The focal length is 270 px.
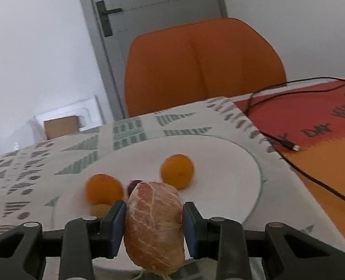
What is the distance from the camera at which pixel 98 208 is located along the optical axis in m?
0.256

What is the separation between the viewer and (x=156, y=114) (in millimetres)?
544

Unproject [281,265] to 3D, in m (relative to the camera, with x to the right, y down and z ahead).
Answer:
(0.030, 0.034, 0.064)

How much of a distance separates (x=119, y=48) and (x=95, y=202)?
4.933 feet

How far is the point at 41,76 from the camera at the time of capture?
1.596 metres

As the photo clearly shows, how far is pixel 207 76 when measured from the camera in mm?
801

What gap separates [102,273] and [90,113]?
161.1cm

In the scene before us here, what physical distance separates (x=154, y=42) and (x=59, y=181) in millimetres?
543

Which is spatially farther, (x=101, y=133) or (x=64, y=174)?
(x=101, y=133)

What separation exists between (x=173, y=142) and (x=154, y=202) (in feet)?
0.710

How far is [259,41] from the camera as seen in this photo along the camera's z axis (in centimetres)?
74.6

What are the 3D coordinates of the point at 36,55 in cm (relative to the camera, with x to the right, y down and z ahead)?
(-87.4, -55.3, 153.4)

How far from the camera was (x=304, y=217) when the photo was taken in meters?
0.213

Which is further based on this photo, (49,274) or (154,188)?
(49,274)

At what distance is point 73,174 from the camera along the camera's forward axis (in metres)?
0.383

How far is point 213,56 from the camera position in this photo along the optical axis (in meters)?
0.790

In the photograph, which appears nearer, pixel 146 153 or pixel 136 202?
pixel 136 202
